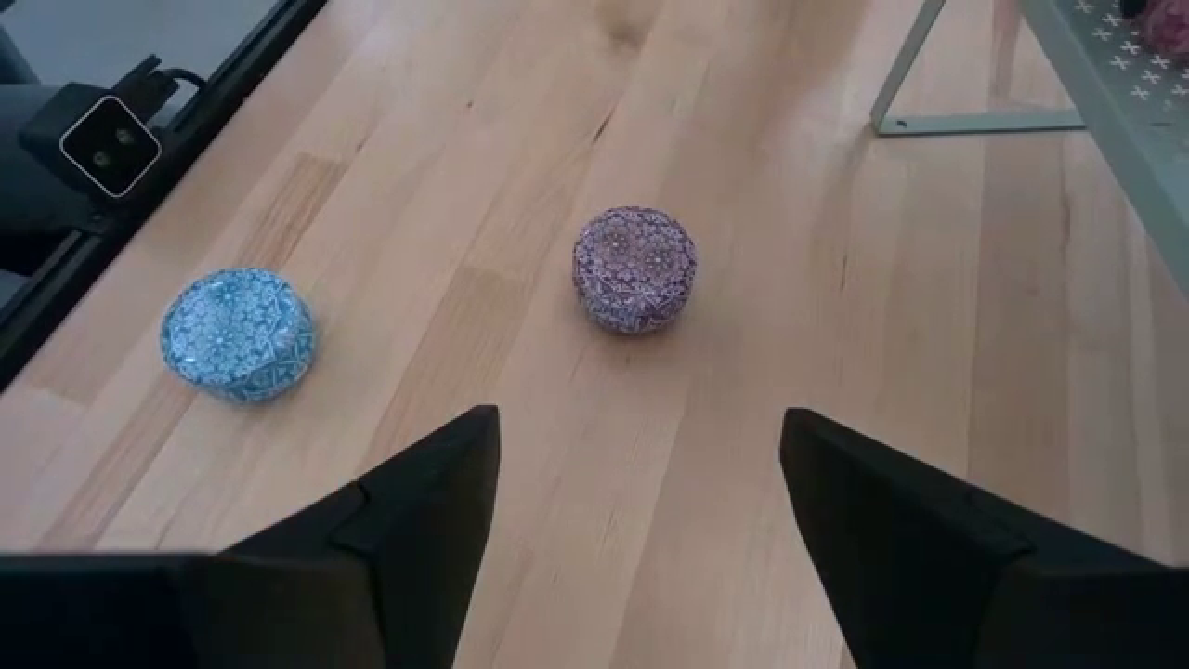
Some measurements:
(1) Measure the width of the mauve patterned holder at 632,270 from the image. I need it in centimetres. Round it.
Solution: That'd be about 6 cm.
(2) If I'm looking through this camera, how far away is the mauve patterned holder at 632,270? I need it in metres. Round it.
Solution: Around 0.29 m.
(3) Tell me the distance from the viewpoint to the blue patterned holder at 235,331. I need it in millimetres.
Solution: 270 mm from the camera.
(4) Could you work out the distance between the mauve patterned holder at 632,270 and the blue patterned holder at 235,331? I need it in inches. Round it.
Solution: Close to 7 in.
